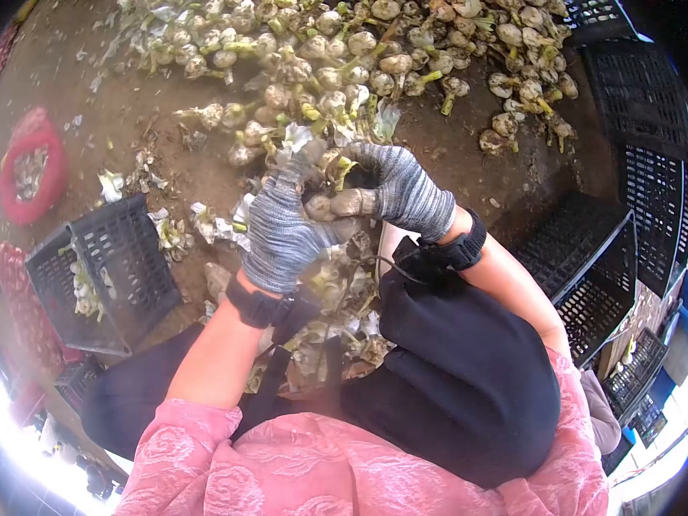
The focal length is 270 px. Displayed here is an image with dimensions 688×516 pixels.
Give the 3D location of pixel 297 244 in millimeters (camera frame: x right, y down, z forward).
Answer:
(-41, -12, 233)

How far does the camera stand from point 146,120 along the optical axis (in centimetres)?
39.5

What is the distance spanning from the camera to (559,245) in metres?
0.421

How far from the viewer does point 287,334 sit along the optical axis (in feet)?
1.835

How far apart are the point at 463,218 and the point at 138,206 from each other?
0.598 metres

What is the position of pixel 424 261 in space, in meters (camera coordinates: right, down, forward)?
(0.086, 0.004, 0.275)

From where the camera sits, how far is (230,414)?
0.808ft

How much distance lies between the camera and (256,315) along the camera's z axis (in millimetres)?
240

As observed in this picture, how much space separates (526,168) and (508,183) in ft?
0.217

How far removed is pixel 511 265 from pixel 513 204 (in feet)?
1.168

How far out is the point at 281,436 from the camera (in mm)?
231

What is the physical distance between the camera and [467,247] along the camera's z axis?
0.769 feet

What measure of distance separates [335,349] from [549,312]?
19.25 inches

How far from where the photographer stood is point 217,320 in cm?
24.5

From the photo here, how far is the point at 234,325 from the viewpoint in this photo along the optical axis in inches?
9.46

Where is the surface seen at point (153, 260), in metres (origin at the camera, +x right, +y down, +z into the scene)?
(-0.422, 0.001, 0.481)

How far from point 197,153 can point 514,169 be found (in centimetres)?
66.2
